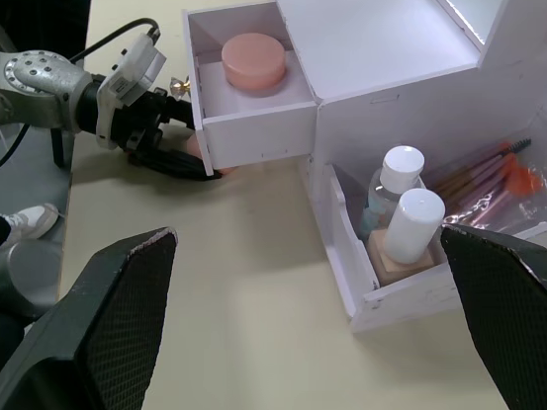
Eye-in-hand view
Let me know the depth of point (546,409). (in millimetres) 66mm
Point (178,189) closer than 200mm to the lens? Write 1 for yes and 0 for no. 0
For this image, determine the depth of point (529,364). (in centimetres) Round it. 7cm
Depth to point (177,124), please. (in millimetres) 415mm
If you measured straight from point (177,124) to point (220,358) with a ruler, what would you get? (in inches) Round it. 10in
